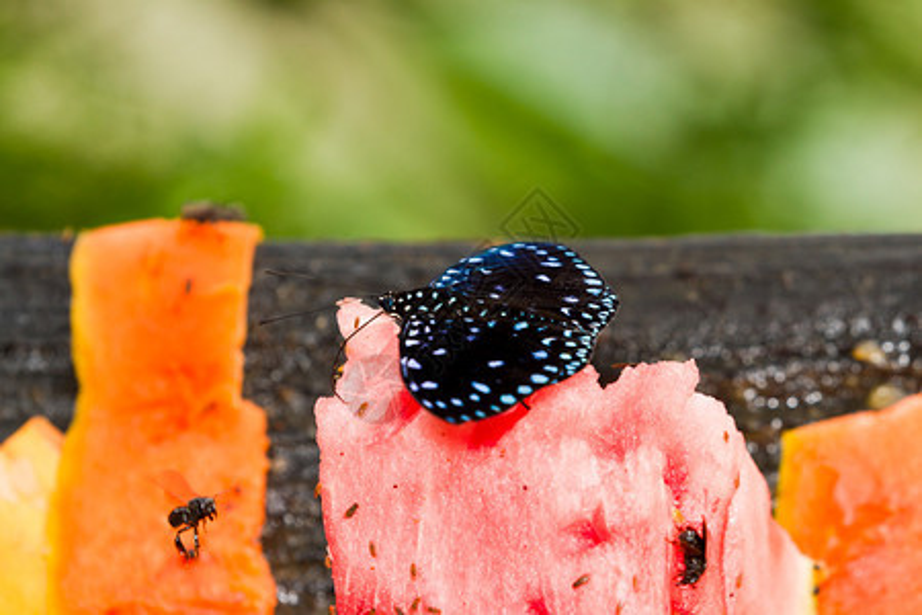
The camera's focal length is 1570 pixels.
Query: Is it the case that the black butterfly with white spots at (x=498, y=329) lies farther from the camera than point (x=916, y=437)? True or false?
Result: false
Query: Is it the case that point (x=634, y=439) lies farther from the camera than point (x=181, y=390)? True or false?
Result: false
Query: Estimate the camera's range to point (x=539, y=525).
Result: 302 millimeters
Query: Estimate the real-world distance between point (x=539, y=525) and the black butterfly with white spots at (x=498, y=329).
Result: 40 millimeters
